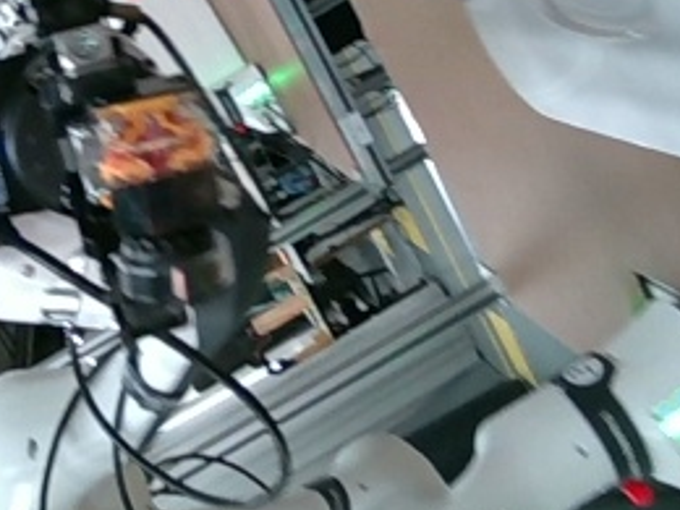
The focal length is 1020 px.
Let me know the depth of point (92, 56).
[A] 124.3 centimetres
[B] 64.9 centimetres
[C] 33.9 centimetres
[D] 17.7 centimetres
[C] 33.9 centimetres
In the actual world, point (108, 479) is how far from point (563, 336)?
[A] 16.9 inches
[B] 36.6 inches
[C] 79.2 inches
[B] 36.6 inches
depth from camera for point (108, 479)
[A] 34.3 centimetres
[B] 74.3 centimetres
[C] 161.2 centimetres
[B] 74.3 centimetres
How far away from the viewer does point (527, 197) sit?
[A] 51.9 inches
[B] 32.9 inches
[A] 51.9 inches
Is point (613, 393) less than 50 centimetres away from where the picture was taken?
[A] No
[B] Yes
[A] No
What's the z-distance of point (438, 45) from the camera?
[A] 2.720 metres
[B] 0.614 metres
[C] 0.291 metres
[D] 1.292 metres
[D] 1.292 metres
